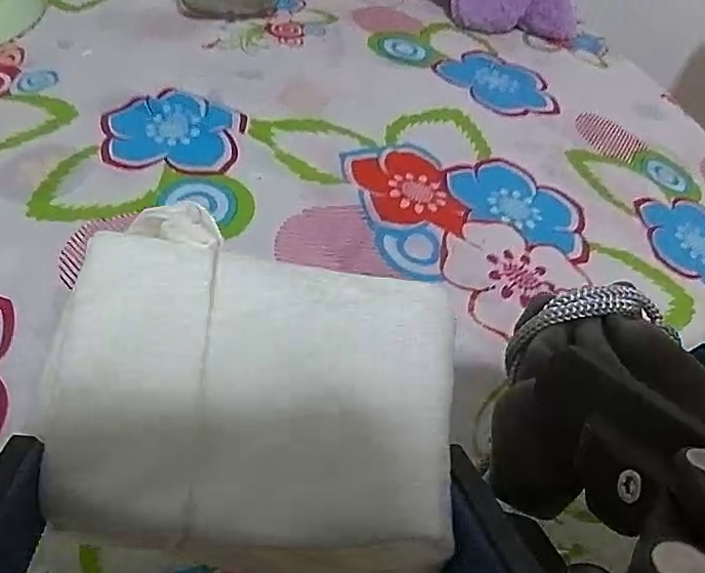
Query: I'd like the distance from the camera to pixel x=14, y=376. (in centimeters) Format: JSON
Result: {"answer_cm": 19.1}
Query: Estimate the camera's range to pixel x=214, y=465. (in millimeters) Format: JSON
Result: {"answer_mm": 105}
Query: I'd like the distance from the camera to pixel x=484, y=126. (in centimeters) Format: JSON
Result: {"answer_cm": 35.7}
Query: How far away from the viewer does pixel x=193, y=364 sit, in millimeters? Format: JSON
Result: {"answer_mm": 113}
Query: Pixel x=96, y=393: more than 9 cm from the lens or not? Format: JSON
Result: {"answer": true}
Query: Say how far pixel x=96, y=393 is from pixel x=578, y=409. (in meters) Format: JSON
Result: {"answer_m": 0.091}
